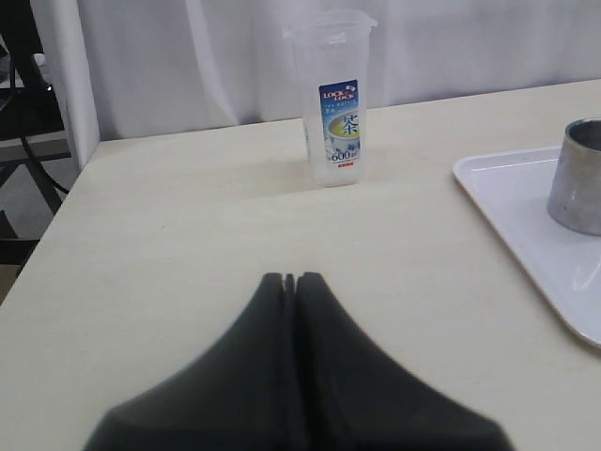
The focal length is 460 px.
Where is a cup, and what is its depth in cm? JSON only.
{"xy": [575, 199], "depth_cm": 40.1}
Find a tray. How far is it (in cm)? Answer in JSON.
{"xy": [508, 183], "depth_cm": 48.0}
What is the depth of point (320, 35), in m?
0.427
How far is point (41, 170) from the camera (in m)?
0.736
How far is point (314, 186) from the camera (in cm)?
51.4
